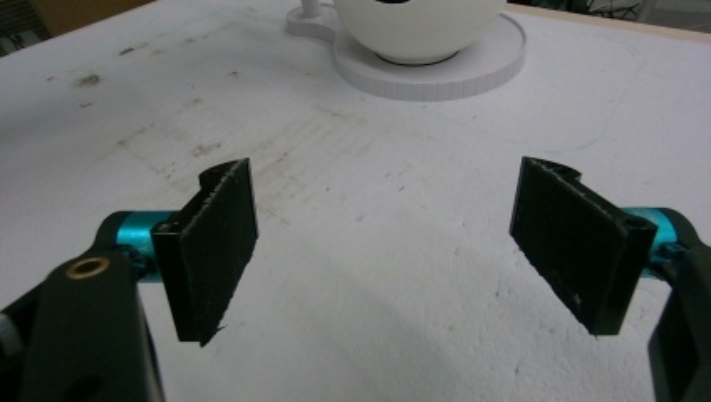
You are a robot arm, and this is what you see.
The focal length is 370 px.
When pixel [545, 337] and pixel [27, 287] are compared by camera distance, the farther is pixel [27, 287].
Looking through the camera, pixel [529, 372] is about 14.0 centimeters away.
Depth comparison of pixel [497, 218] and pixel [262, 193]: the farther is pixel [262, 193].
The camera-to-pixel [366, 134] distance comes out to 25.6 centimeters.
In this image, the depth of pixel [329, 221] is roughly 20.3 centimeters.
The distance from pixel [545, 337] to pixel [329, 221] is 11.6 centimeters.
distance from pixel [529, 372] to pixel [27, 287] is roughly 24.8 centimeters
